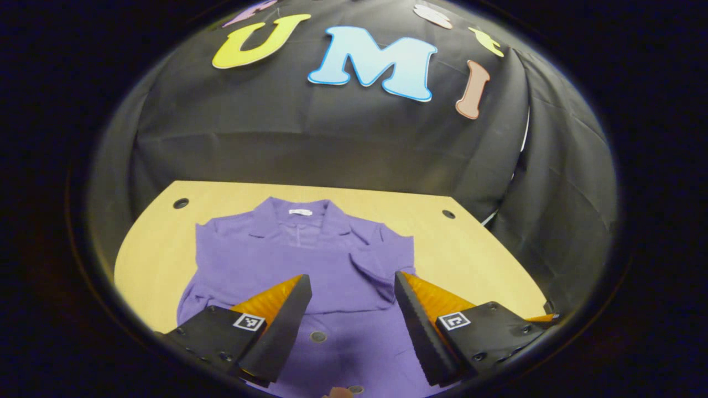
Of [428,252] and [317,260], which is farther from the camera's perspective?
[428,252]

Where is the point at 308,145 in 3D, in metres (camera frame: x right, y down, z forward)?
(-0.140, -0.205, 0.509)

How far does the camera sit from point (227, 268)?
0.246 m

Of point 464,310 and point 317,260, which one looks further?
point 317,260

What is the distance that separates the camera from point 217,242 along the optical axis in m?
0.293

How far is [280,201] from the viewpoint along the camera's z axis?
1.492 feet

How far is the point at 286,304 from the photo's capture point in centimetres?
9.0

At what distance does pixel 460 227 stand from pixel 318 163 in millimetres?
518

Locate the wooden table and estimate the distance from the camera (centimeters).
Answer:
(470, 260), 36.6 centimeters

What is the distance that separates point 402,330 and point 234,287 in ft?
0.908

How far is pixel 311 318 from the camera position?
0.197 meters

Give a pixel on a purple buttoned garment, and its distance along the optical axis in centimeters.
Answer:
[310, 260], 30.8 centimeters

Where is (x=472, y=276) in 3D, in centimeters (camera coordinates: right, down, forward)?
(28.0, 19.5, 31.6)

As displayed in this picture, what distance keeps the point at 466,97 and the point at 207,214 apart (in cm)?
91.4

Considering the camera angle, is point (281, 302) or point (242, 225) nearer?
point (281, 302)

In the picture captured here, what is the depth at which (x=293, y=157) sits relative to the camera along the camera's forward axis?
1.725 feet

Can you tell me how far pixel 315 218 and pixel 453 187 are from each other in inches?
23.35

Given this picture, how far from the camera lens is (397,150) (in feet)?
1.811

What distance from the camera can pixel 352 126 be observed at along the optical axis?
0.490 m
